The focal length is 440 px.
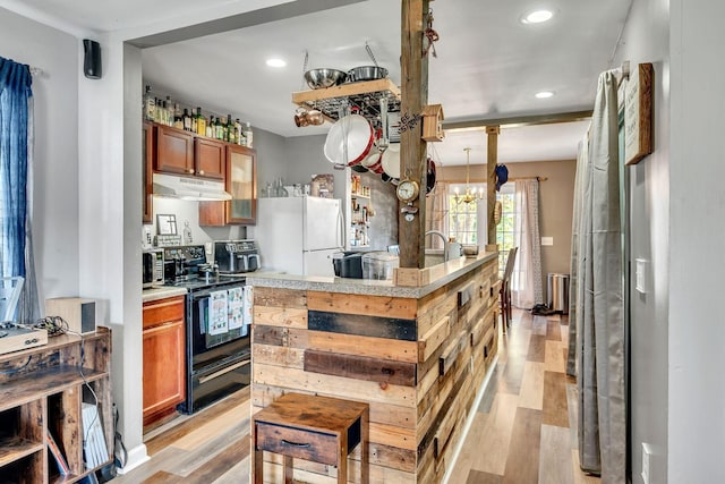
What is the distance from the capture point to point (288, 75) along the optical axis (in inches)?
132

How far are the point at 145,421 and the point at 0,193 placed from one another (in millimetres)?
1642

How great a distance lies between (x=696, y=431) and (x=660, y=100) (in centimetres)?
111

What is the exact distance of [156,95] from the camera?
3.72 metres

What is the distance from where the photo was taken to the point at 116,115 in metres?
2.50

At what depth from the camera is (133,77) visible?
100 inches

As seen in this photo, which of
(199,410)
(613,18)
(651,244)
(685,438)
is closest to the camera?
(685,438)

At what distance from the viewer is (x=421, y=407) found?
1.89 meters

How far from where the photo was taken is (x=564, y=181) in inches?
284

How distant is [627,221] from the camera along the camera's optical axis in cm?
232

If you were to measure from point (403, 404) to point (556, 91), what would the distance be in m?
3.13

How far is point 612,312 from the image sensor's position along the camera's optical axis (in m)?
2.13

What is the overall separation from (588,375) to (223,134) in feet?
11.6

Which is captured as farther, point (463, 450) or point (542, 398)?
point (542, 398)

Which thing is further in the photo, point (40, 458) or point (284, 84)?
point (284, 84)

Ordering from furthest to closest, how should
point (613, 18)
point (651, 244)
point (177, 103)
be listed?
point (177, 103) > point (613, 18) > point (651, 244)

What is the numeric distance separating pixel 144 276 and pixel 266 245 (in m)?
1.59

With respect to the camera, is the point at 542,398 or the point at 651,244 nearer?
the point at 651,244

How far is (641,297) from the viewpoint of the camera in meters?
1.92

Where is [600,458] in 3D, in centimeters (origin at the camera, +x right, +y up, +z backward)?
(125, -113, -230)

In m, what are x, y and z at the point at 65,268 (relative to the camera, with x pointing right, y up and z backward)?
(-1.72, -0.15, -2.55)

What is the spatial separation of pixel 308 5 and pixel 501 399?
3088 millimetres

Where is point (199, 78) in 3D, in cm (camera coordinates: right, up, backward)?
(-127, 127, -343)
